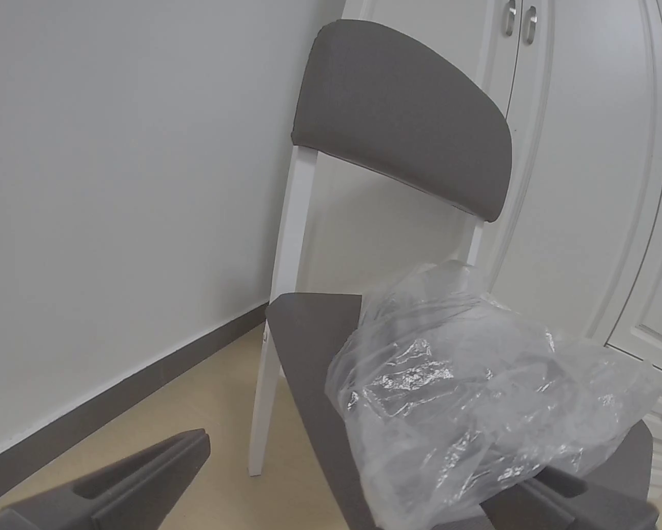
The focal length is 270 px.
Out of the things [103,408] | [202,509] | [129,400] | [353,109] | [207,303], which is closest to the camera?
[353,109]

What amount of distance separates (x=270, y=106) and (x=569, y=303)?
92.5cm

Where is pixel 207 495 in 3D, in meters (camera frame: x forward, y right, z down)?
(0.361, -0.239, 0.433)

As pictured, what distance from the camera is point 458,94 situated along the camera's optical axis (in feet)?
1.12

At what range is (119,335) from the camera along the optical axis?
1.518ft

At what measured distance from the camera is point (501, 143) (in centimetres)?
39.9

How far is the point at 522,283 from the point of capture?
1.590 feet

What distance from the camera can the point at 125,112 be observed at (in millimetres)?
368

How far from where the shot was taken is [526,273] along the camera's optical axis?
18.88 inches

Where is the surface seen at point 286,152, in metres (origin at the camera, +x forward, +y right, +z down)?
(0.885, -0.150, -0.388)

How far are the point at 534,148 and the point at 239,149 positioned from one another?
693 millimetres

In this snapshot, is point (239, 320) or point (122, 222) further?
point (239, 320)

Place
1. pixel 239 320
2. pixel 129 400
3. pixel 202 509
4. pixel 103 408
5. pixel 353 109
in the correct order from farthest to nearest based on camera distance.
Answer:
pixel 239 320
pixel 129 400
pixel 103 408
pixel 202 509
pixel 353 109

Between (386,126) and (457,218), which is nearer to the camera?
(386,126)

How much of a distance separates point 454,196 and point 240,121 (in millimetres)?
568

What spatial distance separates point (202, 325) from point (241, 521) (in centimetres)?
53.3

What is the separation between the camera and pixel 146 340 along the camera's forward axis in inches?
21.38

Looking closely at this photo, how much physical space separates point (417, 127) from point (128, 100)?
478 mm

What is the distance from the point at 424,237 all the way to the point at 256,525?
0.66 meters

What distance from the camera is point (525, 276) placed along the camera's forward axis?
0.48 metres

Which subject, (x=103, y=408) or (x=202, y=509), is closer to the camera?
(x=202, y=509)

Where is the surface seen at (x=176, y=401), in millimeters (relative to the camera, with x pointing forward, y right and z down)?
(568, -404, 343)

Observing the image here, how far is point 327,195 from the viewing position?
610mm
